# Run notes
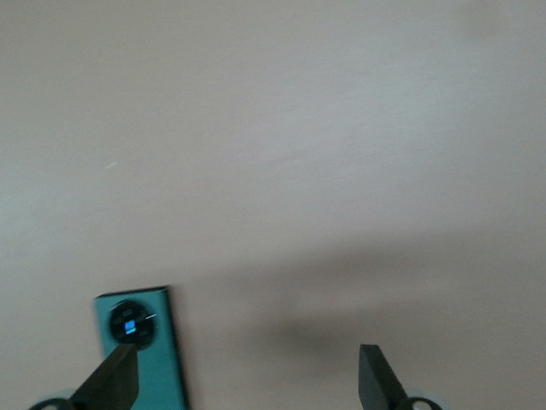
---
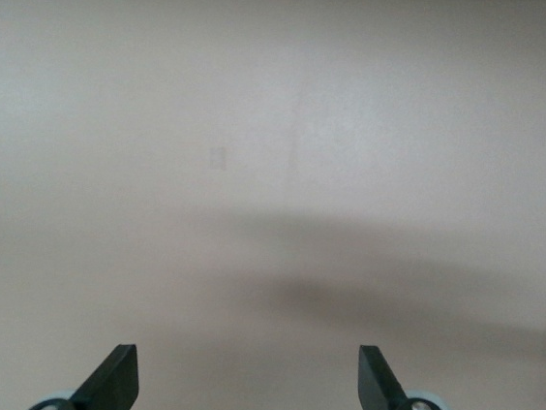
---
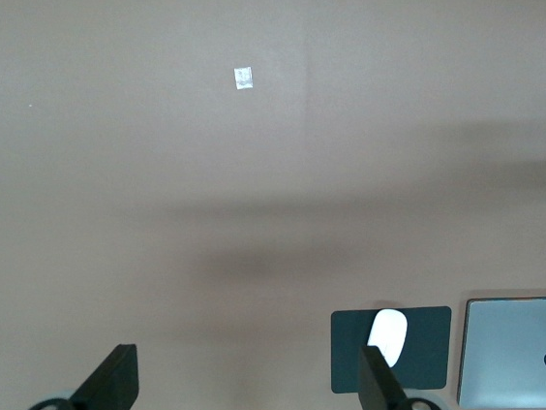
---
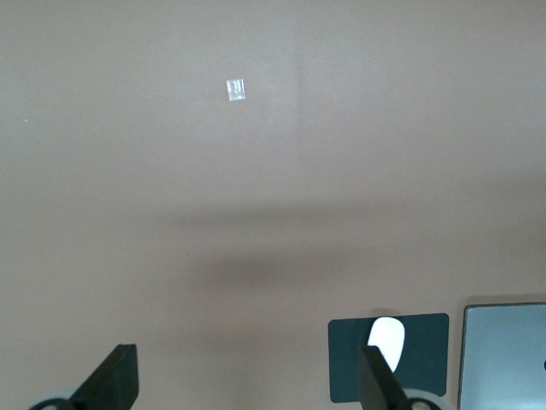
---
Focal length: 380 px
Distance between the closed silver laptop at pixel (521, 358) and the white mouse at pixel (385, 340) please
24.2 centimeters
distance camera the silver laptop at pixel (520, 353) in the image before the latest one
64.3 centimeters
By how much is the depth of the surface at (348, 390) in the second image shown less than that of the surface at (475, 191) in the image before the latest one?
10.8 centimeters
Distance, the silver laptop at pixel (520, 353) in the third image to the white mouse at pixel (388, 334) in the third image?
23.8 centimeters
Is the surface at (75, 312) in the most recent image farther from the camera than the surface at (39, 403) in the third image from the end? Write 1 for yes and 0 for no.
1
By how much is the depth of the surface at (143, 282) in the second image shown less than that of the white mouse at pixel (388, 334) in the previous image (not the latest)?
11.7 centimeters
